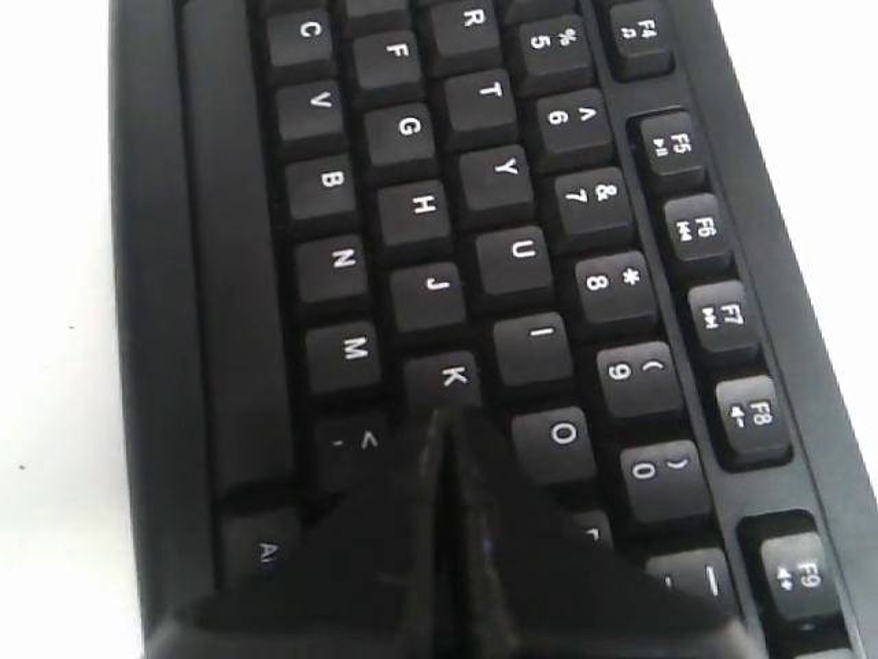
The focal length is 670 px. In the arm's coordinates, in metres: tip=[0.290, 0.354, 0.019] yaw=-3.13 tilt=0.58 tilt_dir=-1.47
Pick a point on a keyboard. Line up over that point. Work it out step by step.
Keyboard: at (391, 206)
Spot straight below the gripper: (448, 489)
Offset right in the picture ≈ -0.013 m
Offset up in the picture ≈ 0.058 m
Picture right, in the arm's axes = (cos(yaw), sin(yaw)) = (cos(-3.13), sin(-3.13)) = (-1.000, -0.012)
Picture up, in the arm's axes = (-sin(yaw), cos(yaw)) = (0.012, -1.000)
Move = offset right * picture right + offset up * picture up = -0.013 * (-1.000, -0.012) + 0.058 * (0.012, -1.000) = (0.014, -0.058) m
New position = tip + move = (0.290, 0.354) + (0.014, -0.058) = (0.304, 0.296) m
Length of the move = sqrt(0.014^2 + (-0.058)^2) = 0.060 m
Lined up to begin with (within 0.02 m)? 0.060 >= 0.02, so no
